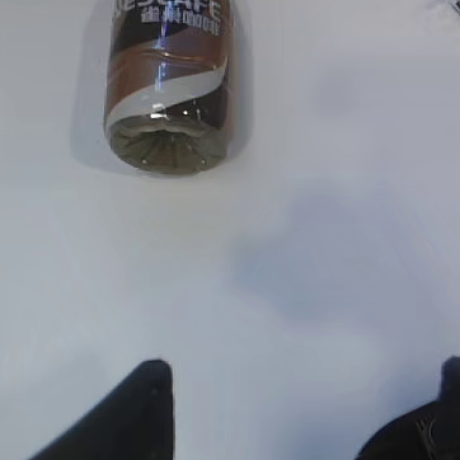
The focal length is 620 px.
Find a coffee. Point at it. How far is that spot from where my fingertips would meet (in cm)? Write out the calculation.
Where the fingertips would meet: pixel (305, 403), depth ≈ 12.0 cm
Coffee: pixel (168, 61), depth ≈ 26.8 cm
Ahead = object depth - fingertip depth = 26.8 - 12.0 = 14.8 cm
Right of the fingertips ≈ -5.6 cm
Down from the fingertips ≈ -10.7 cm
Distance = √(ahead² + right² + down²) = √(14.8² + (-5.6)² + (-10.7)²) = 19.1 cm
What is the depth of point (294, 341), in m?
0.303
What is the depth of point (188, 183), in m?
0.318
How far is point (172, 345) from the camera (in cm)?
29.7
